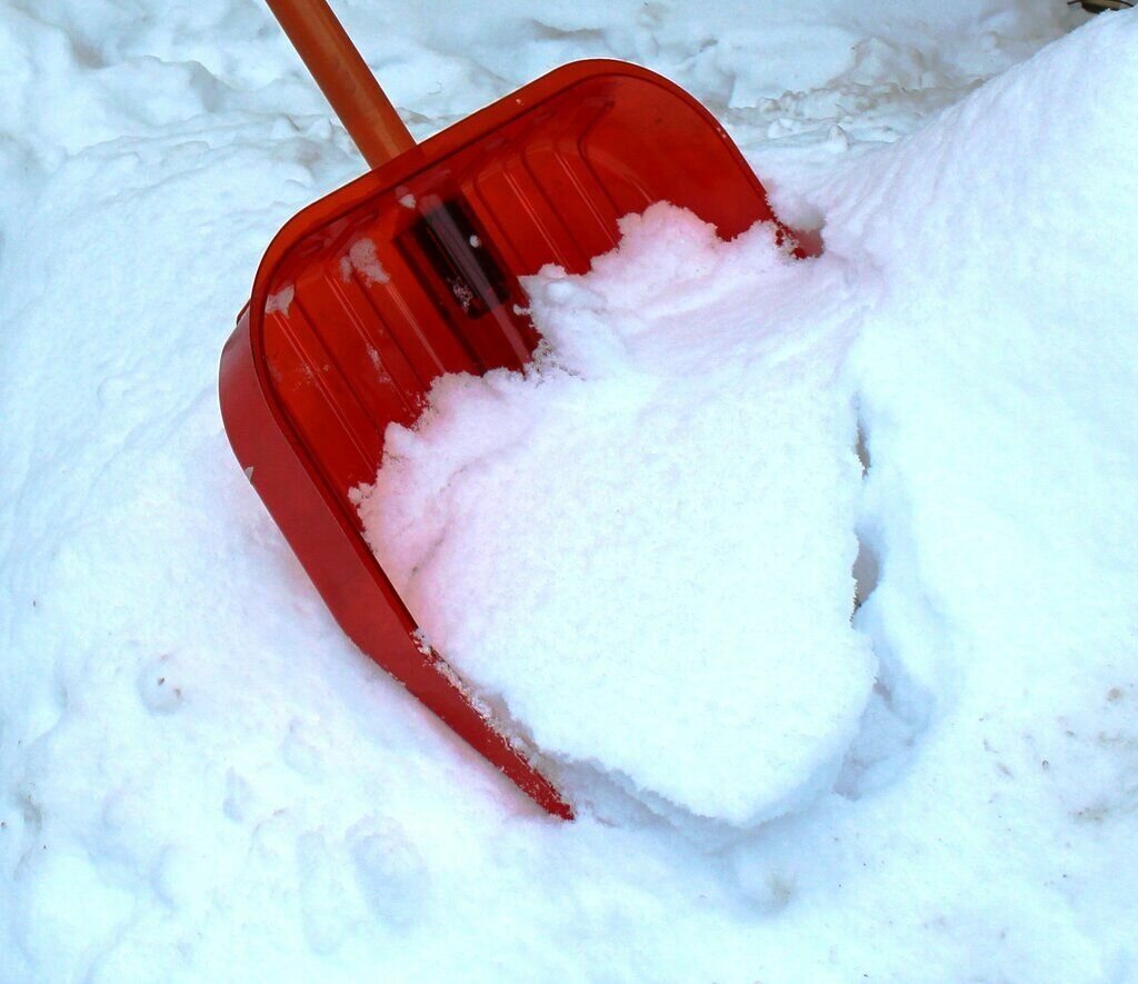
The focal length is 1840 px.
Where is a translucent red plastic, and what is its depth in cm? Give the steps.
Position in the image: (442, 317)
Edges: (300, 562), (602, 60)
Size in pixels = √((602 - 300)² + (562 - 60)²) = 586 px
True size ≈ 39.0 cm
Depth = focal length · true size / size in pixels = 1840 · 39.0 / 586 = 122.5 cm
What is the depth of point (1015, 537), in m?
1.10
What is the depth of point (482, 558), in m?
1.19
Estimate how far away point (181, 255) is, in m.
1.46
